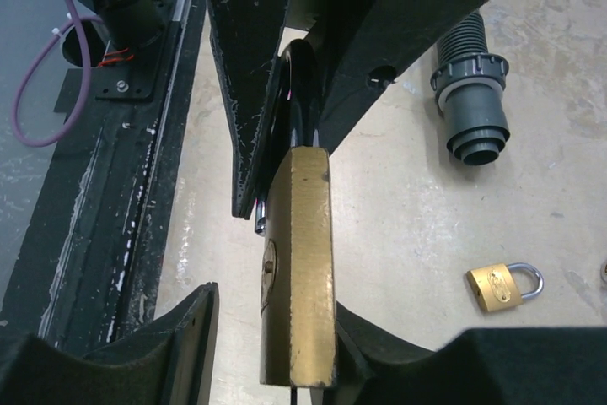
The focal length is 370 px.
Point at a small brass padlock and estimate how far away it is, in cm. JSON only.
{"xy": [492, 283], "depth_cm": 30.9}
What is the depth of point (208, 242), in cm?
35.8
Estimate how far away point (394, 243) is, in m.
0.342
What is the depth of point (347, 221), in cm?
35.4
